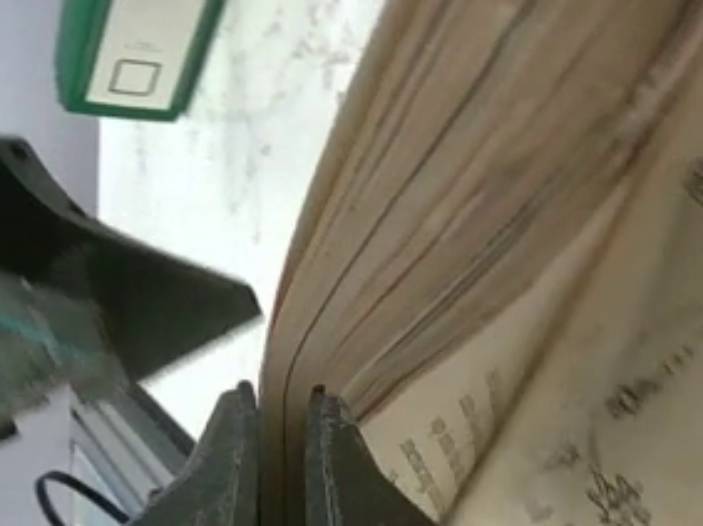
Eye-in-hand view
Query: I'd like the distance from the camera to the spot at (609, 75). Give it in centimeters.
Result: 18 cm
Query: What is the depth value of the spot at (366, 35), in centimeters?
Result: 40 cm
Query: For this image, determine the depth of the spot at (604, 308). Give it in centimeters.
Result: 22 cm
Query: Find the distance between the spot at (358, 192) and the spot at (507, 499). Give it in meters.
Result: 0.10 m
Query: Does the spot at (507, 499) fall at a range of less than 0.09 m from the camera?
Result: no
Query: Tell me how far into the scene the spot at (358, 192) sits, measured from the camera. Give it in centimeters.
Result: 15 cm
